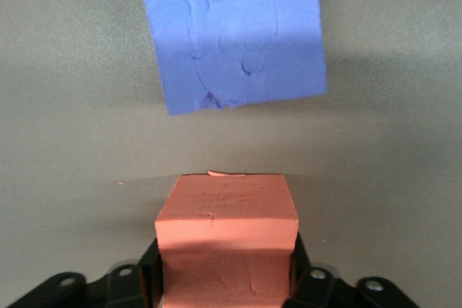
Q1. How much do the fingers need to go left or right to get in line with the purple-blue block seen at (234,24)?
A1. right: 0.6 centimetres

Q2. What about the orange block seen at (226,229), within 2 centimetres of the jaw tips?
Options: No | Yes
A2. No

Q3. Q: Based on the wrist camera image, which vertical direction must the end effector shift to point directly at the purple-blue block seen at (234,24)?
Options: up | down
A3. up

